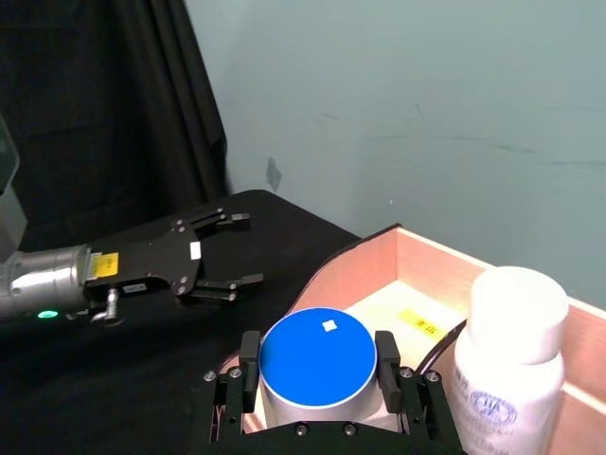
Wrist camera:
Depth ordering question: point <358, 364> in front of point <128, 353> relative to the camera?
yes

Depth ordering question: point <567, 346> in front of point <104, 34> relative to the camera?
yes

Depth ordering question: point <336, 65> in front of point <18, 267> relative to the camera?
no

What's the distance to point <488, 311> from the camera position? In metres, please. Tell me briefly.
Approximately 0.152 m.

What's the length of the vector from point <488, 311> to point <128, 353>? In metres, please. Tell me briefly.
Estimated: 0.405 m.

